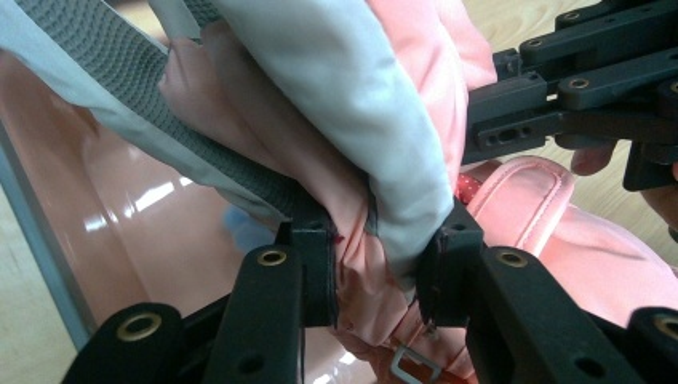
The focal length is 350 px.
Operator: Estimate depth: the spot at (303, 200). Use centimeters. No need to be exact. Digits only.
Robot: 9
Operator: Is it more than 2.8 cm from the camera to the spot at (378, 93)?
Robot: yes
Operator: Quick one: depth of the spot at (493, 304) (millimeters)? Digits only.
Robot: 65
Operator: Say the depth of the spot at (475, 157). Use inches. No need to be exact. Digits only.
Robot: 5
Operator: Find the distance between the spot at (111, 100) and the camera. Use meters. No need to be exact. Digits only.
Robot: 0.08
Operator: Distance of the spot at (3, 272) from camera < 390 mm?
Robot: yes
